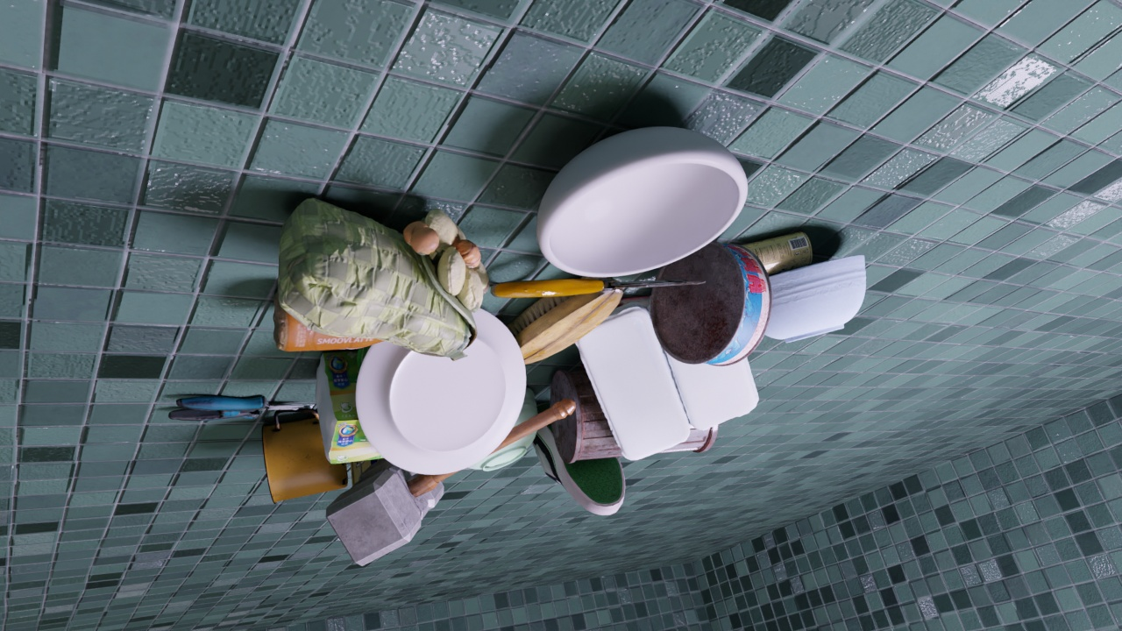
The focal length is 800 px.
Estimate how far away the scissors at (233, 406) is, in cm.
94.2
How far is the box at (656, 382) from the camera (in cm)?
96.0
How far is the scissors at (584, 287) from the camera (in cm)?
77.5
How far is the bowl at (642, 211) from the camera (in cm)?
67.2
